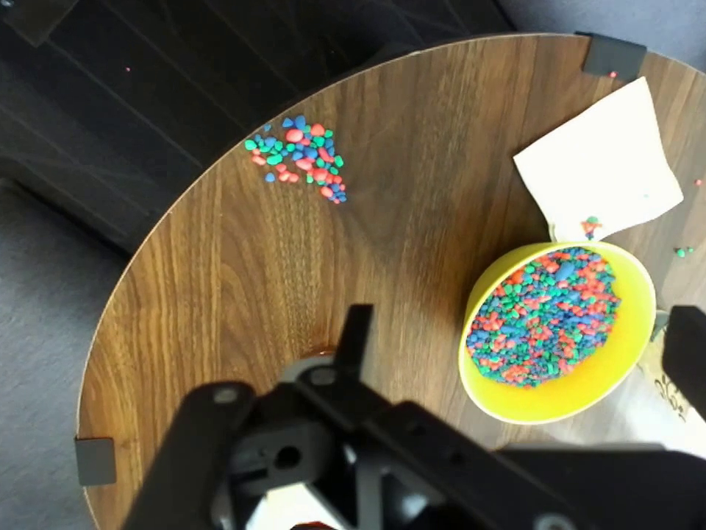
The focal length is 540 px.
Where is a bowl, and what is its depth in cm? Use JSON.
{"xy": [569, 394], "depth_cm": 49.4}
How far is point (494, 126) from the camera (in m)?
0.414
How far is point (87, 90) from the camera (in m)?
1.257
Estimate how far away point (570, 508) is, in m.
0.072
